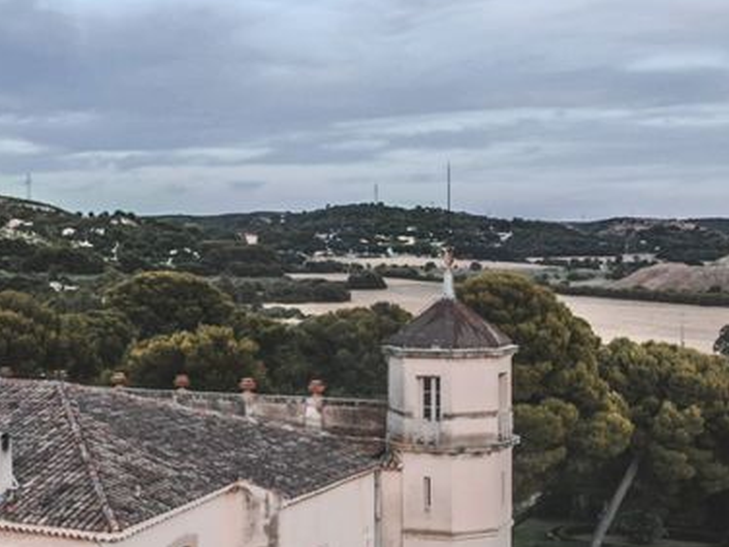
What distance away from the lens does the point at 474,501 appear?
1093 inches

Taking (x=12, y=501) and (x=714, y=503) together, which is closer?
(x=12, y=501)

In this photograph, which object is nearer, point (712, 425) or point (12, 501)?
point (12, 501)

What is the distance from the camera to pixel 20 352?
1959 inches

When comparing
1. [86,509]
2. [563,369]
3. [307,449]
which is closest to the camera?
[86,509]

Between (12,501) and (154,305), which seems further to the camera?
(154,305)

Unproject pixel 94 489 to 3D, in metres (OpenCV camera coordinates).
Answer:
(-4.82, 3.86, 21.42)

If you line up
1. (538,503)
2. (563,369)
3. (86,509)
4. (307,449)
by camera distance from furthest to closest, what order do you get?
(538,503), (563,369), (307,449), (86,509)

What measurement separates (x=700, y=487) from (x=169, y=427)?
2463 centimetres

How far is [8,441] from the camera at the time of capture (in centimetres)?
2172

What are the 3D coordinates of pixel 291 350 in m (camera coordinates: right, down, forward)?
(-3.21, 3.40, 52.72)

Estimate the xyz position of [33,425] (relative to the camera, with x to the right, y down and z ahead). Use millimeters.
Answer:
(-6729, 3105, 24520)

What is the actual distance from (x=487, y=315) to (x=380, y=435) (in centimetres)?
1271

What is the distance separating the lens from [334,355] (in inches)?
2044

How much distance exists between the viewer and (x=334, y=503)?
85.9ft

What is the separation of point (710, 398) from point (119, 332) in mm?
26972

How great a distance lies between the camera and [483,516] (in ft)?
91.7

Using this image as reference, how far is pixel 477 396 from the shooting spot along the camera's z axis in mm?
27653

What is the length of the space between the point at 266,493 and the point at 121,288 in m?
37.7

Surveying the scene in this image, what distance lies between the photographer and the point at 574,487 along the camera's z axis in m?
46.3

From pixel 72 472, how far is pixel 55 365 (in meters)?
29.5

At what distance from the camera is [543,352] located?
132 ft

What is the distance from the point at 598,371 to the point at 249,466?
2070cm
